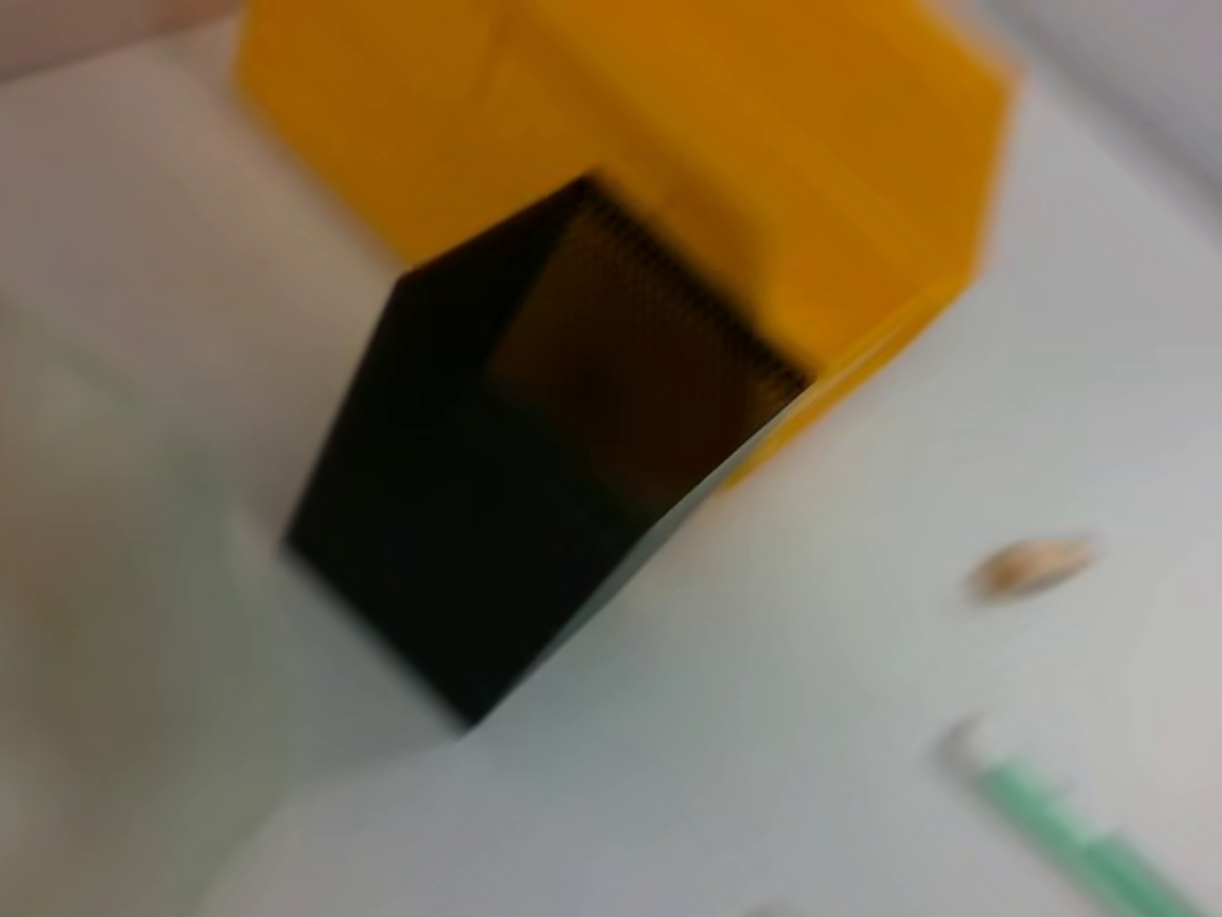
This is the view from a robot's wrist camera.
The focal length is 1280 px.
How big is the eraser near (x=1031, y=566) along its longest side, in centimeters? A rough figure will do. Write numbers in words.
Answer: four centimetres
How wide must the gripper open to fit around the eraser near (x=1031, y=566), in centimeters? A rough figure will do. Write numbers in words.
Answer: two centimetres
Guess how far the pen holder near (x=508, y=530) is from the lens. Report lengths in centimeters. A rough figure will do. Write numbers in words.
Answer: twenty-eight centimetres
